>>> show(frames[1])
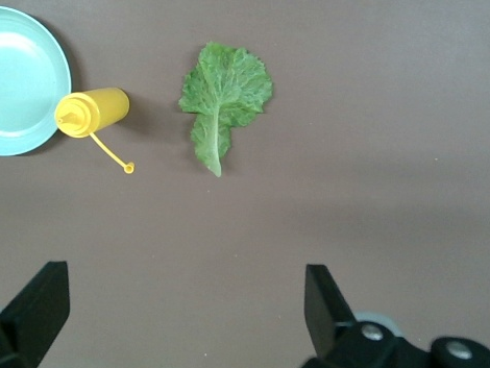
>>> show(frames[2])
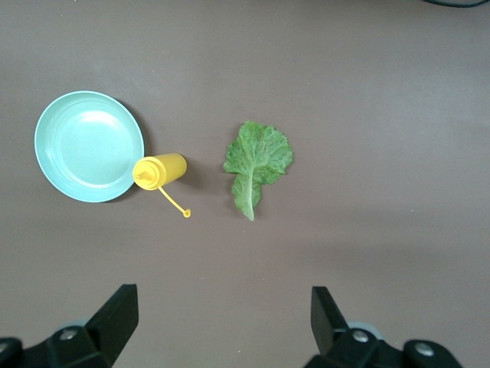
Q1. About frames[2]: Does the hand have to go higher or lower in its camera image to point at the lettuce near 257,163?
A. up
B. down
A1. A

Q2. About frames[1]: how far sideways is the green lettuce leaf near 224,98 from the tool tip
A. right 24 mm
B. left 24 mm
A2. A

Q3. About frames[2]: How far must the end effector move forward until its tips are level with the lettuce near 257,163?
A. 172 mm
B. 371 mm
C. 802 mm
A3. B

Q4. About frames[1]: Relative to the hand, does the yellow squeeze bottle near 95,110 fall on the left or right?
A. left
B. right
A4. A

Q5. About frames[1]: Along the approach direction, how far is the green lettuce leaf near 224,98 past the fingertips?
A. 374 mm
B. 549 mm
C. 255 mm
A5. A

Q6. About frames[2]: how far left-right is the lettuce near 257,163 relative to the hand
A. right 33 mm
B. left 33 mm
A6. A

